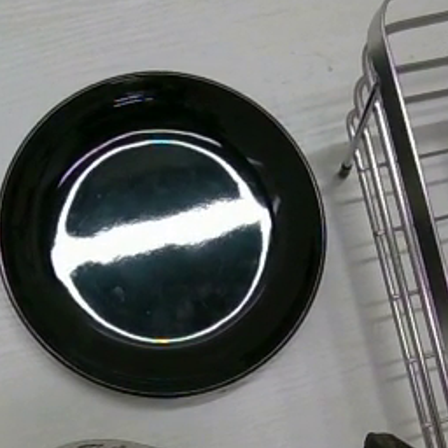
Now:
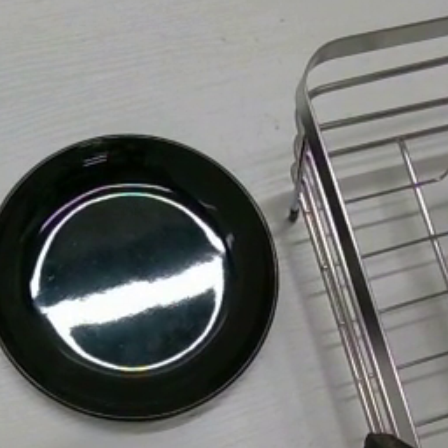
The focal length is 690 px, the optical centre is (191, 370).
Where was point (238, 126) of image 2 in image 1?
[288, 66]
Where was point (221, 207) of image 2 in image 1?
[265, 159]
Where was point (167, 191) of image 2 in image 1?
[205, 140]
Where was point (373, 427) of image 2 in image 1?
[419, 412]
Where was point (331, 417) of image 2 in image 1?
[375, 398]
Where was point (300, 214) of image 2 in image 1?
[353, 170]
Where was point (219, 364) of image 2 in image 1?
[256, 338]
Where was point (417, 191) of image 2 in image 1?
out of view
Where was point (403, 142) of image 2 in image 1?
out of view
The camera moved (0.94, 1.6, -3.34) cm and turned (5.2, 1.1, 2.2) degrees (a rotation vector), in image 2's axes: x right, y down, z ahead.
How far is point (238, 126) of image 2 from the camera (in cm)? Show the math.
In image 1: (288, 66)
Lens distortion: small
With the camera's turn undone = (288, 66) rotated by (-5.2, -1.1, -2.2) degrees = (261, 136)
Parallax in x = 261 − 238 = 23 px
Pixels from centre = 261 − 191 = 70 px
Depth = (focal length × move right − pixels from centre × move ahead) ÷ parallax = (690 × 0.94 − 70 × (-3.34)) ÷ 23 = (648.6 − (-233.8)) ÷ 23 = 882.4 ÷ 23 = 38.4 cm
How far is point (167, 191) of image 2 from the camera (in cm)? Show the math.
In image 1: (205, 140)
Lens distortion: small
With the camera's turn undone = (205, 140) rotated by (-5.2, -1.1, -2.2) degrees = (184, 208)
Parallax in x = 184 − 167 = 17 px
Pixels from centre = 184 − 191 = -7 px
Depth = (focal length × move right − pixels from centre × move ahead) ÷ parallax = (690 × 0.94 − (-7) × (-3.34)) ÷ 17 = (648.6 − 23.38) ÷ 17 = 625.22 ÷ 17 = 36.8 cm
